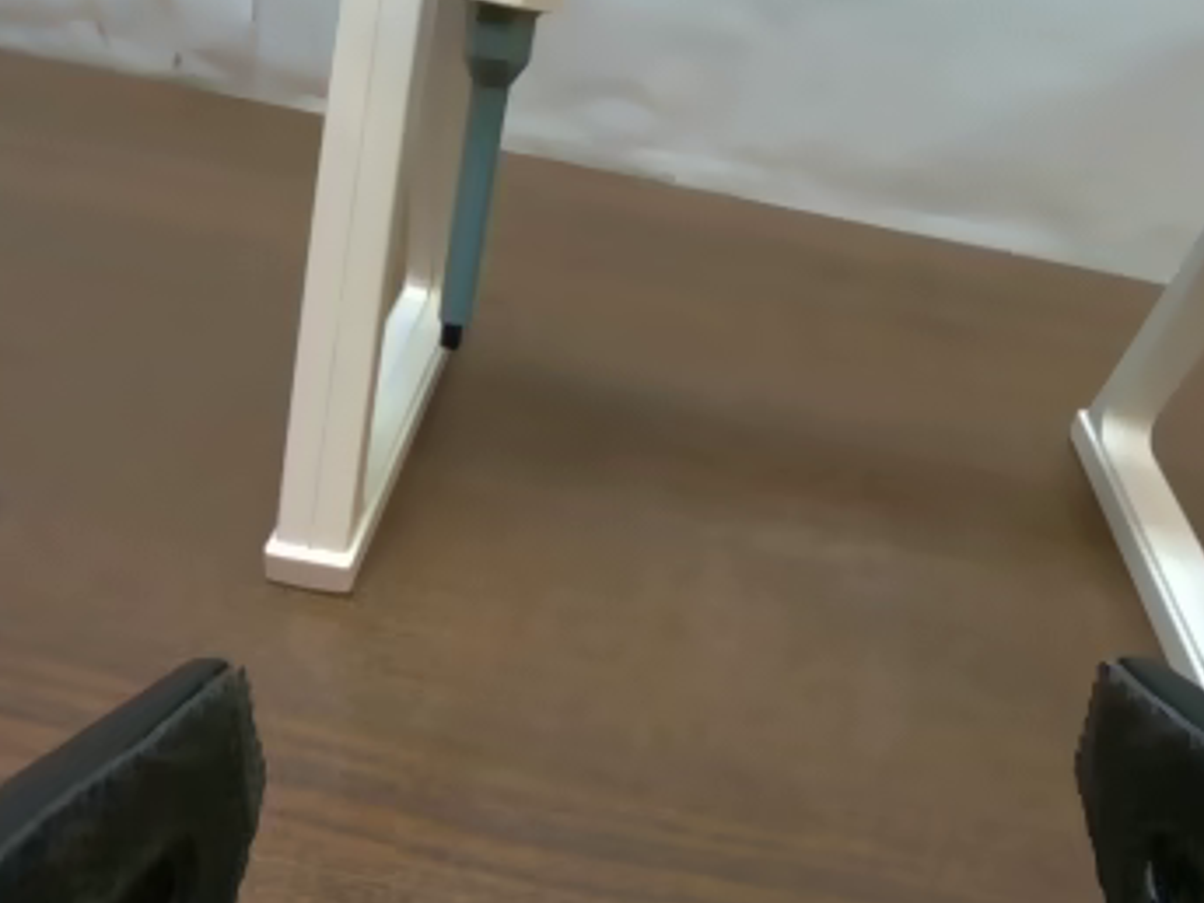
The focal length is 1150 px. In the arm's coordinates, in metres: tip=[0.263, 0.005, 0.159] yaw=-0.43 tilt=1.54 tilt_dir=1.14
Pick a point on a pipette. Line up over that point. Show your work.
Pipette: pixel (491, 19)
Spot straight below the gripper: below the picture
Error right in the picture ~ -0.045 m
Error up in the picture ~ 0.189 m
Picture right, in the arm's axes = (cos(yaw), sin(yaw)) = (cos(-0.43), sin(-0.43)) = (0.909, -0.417)
Picture up, in the arm's axes = (-sin(yaw), cos(yaw)) = (0.417, 0.909)
Move = error right * picture right + error up * picture up = -0.045 * (0.909, -0.417) + 0.189 * (0.417, 0.909) = (0.038, 0.191) m
Goal = tip + move = (0.263, 0.005) + (0.038, 0.191) = (0.301, 0.196) m
Distance to move = sqrt(0.038**2 + 0.191**2) = 0.195 m
Lined up to begin with (within 0.02 m)? 0.195 >= 0.02, so no
